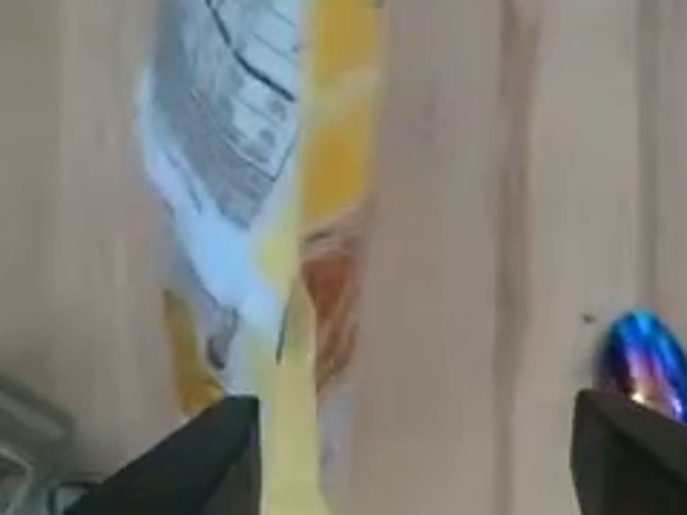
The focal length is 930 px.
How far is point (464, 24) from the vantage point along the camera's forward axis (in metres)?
0.304

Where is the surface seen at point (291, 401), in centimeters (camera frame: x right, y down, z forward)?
(-0.8, 2.2, 14.3)

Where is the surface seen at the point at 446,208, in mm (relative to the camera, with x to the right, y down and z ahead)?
(33, -16, 302)

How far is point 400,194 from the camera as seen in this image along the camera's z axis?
0.984ft

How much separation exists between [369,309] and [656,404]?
0.096 m

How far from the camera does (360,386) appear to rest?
0.296 m

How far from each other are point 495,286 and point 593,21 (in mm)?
94

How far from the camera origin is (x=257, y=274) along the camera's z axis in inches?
5.42

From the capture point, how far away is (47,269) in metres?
0.282

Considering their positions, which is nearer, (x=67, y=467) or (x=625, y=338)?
(x=67, y=467)

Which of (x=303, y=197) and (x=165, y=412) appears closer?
(x=303, y=197)

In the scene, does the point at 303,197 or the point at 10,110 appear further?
the point at 10,110

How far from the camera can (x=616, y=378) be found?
0.304 m

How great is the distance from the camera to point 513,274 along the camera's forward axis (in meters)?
0.305

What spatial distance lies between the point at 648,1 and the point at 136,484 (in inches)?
11.17

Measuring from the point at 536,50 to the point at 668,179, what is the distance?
62 millimetres

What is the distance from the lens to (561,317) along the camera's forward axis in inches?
12.08
